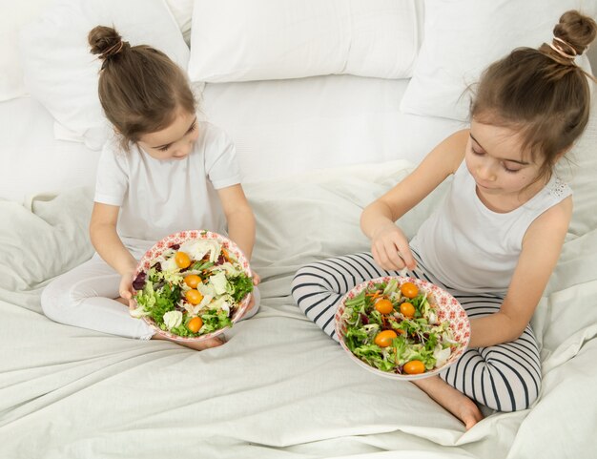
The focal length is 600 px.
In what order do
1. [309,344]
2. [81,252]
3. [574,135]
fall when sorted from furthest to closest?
[81,252] → [309,344] → [574,135]

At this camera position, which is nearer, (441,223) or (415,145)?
(441,223)

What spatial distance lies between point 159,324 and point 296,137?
841 mm

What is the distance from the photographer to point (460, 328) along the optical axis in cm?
109

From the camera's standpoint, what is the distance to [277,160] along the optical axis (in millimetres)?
1734

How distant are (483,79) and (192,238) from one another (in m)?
0.64

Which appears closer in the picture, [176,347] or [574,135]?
[574,135]

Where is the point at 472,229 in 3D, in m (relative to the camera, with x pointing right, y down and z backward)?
(0.38, 0.00, -1.29)

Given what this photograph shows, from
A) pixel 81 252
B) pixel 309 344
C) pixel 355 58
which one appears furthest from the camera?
pixel 355 58

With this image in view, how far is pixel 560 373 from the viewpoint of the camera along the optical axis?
1118 millimetres

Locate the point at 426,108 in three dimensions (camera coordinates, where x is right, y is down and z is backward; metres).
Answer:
(0.38, -0.36, -1.78)

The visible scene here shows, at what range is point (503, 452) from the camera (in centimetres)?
104

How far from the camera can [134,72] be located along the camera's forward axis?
1.14m

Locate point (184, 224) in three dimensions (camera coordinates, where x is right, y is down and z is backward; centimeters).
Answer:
(-27, -1, -143)

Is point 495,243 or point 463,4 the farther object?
point 463,4

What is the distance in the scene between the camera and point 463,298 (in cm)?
134

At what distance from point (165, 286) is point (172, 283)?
14 mm

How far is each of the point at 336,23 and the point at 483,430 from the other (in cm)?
124

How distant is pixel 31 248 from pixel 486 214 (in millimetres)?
1073

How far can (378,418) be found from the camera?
3.56 feet

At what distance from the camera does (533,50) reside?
105cm

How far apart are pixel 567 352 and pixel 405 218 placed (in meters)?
0.54

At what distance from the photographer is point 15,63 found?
183cm
